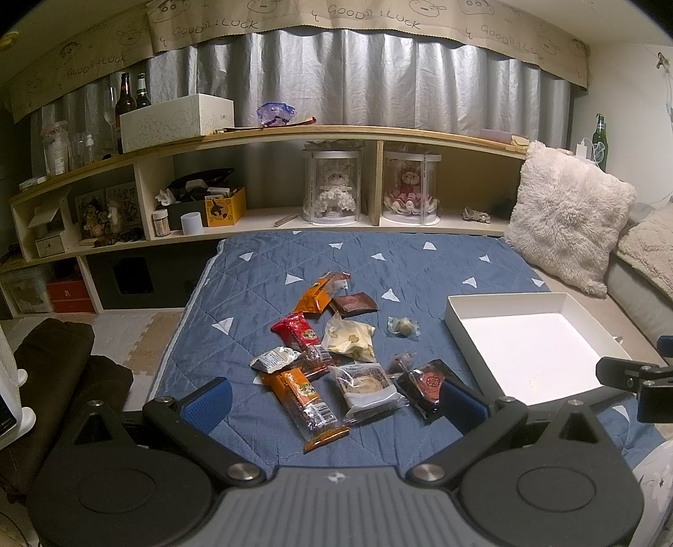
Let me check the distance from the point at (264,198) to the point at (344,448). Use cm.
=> 95.8 centimeters
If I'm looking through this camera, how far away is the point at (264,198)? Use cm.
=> 107.4 centimeters
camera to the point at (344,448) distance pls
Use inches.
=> 13.6 inches
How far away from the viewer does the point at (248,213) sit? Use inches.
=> 40.3 inches
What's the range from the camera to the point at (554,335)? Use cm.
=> 52.2 centimeters
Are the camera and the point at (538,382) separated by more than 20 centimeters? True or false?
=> true
